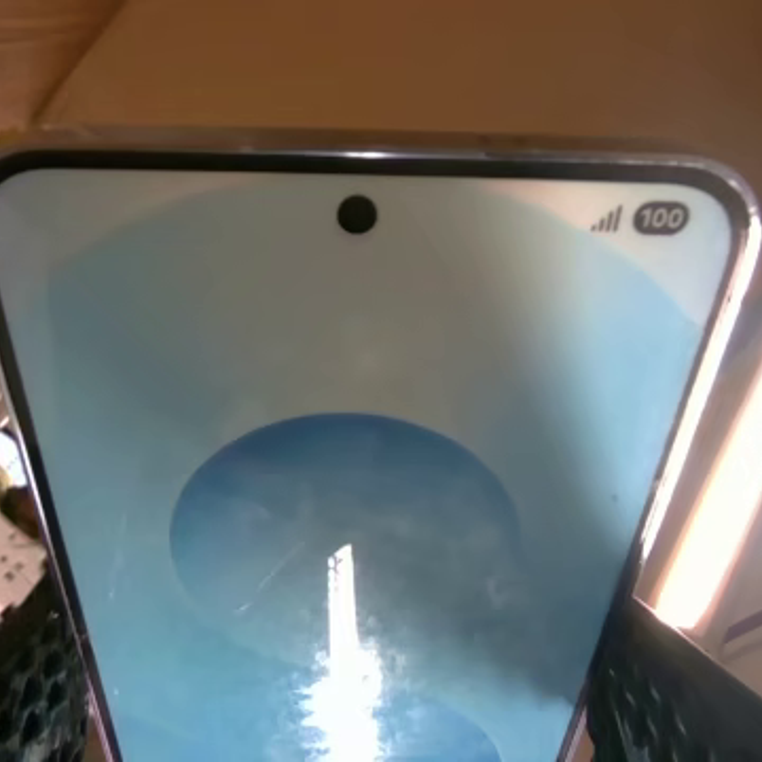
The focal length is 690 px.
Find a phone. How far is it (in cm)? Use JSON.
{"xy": [360, 348], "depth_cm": 6.7}
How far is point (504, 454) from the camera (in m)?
0.073
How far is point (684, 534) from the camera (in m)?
1.816
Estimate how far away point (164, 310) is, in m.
0.066
